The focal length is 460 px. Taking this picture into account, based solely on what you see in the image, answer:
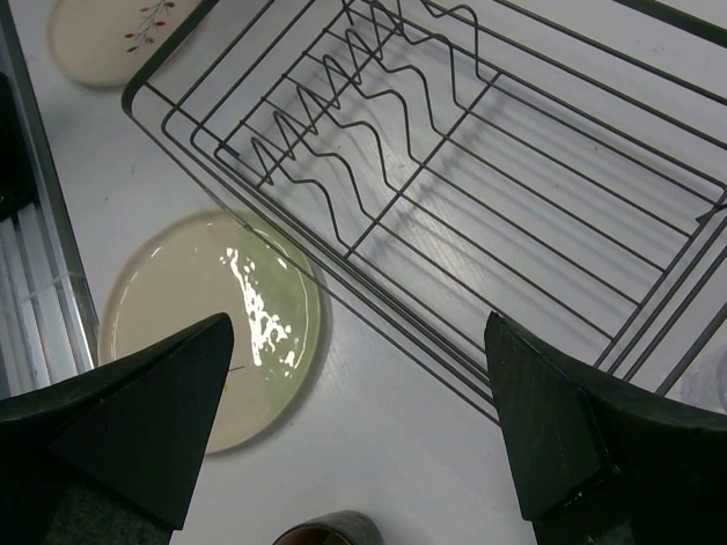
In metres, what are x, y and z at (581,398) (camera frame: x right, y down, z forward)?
(0.039, 0.022, 0.080)

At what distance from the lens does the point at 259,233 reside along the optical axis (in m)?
0.41

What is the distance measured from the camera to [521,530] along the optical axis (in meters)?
0.31

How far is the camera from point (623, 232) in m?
0.34

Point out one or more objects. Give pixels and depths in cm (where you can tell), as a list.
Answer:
- pink-tinted plate (110, 29): 53.1 cm
- black wire dish rack (456, 168)
- green-tinted plate (211, 282): 40.9 cm

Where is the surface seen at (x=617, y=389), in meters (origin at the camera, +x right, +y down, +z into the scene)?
(0.048, 0.022, 0.084)

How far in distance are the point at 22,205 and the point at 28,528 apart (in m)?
0.54

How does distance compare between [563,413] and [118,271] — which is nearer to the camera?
[563,413]

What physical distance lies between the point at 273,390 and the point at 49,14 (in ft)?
1.83

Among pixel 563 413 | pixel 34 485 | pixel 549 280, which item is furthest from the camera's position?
pixel 549 280

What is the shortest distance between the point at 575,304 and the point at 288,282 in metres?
0.23

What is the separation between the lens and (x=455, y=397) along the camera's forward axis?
339mm

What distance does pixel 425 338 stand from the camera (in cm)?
35.5

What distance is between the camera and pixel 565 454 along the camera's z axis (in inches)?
3.37

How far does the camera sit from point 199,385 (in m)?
0.12

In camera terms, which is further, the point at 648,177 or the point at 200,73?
the point at 200,73

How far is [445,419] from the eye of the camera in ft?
1.10

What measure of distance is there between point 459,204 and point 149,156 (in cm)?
32.2
